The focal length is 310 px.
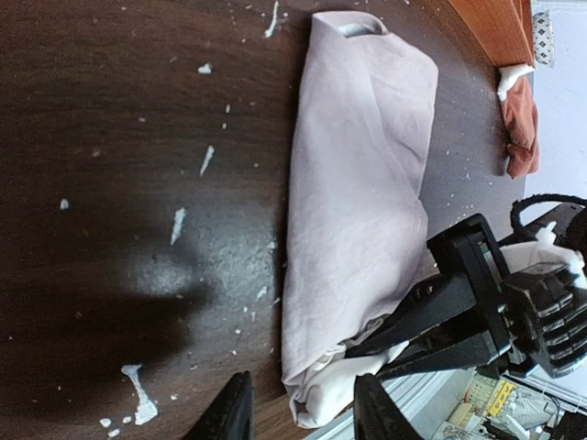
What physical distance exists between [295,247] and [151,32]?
0.306 feet

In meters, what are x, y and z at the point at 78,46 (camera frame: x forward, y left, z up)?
(0.057, 0.059, 0.048)

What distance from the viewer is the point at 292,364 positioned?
136 mm

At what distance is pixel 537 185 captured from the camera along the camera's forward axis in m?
0.617

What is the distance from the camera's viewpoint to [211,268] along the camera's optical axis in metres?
0.104

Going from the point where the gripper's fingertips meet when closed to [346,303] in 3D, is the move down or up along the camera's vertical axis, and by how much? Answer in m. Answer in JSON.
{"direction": "up", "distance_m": 0.018}

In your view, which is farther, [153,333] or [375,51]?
[375,51]

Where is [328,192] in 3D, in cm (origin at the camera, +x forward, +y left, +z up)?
(12.1, -1.0, 1.4)

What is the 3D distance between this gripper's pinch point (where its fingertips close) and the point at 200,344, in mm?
43

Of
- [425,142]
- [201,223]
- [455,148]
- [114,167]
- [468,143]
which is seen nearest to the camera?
[114,167]

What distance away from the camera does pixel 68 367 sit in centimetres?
7.3

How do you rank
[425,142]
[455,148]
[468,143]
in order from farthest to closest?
[468,143] → [455,148] → [425,142]

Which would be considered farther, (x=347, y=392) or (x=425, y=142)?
(x=425, y=142)

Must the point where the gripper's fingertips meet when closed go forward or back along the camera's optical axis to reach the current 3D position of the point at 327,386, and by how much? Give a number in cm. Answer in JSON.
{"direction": "forward", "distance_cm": 4.1}

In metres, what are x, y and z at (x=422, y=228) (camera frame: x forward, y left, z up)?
(0.161, -0.066, 0.000)

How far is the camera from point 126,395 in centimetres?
8.9

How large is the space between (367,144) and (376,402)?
101 millimetres

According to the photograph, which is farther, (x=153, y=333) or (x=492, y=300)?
(x=492, y=300)

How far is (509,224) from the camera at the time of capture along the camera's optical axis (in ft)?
1.608

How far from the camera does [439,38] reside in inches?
6.93

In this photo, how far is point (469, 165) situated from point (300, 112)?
217 mm

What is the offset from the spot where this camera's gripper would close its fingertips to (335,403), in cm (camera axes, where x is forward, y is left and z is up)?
(4.1, -1.5, -3.3)

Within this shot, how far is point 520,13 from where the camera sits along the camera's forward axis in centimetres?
17.7

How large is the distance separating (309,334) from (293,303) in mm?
17

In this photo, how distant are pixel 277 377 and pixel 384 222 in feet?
0.306

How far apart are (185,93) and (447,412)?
84.5 centimetres

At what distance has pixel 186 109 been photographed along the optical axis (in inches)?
3.32
